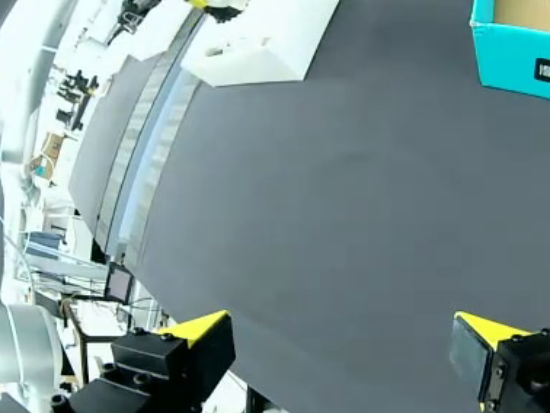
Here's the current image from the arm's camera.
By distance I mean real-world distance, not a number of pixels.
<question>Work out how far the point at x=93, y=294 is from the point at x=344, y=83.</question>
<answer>Around 233.2 cm, point to point.</answer>
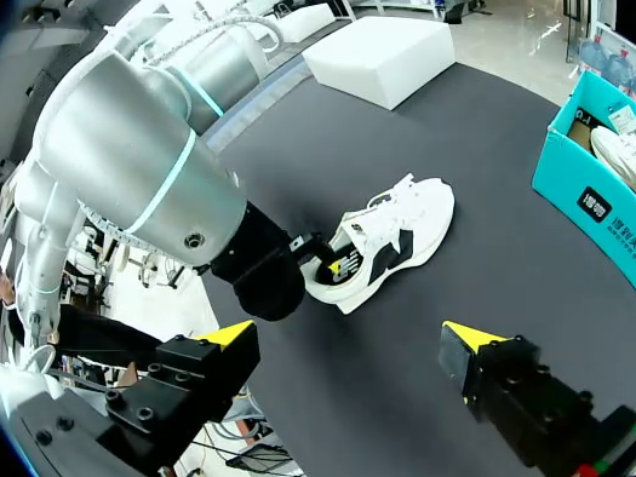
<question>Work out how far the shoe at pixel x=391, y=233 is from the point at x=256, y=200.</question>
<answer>Around 42.9 cm, point to point.</answer>
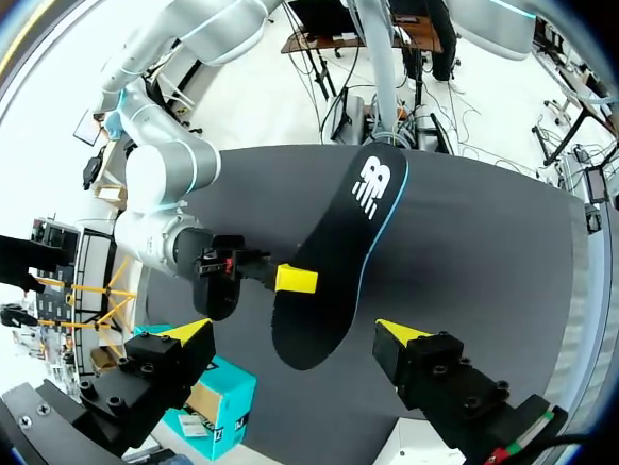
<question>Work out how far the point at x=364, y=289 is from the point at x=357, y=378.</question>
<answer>Around 21.5 cm, point to point.</answer>
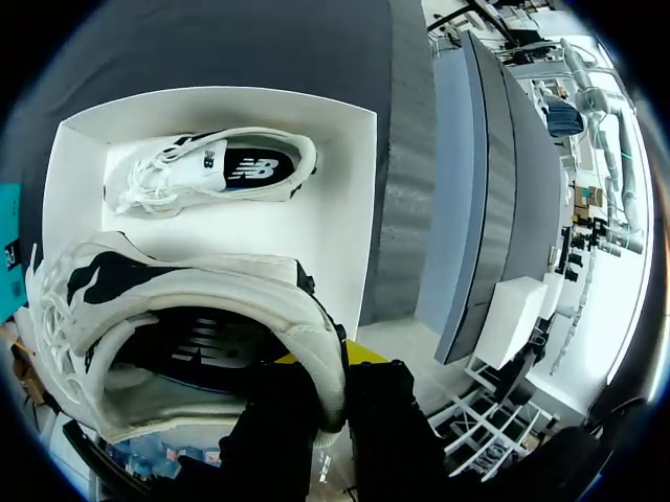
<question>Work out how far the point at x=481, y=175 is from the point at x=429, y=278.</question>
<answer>Around 34.8 cm, point to point.</answer>
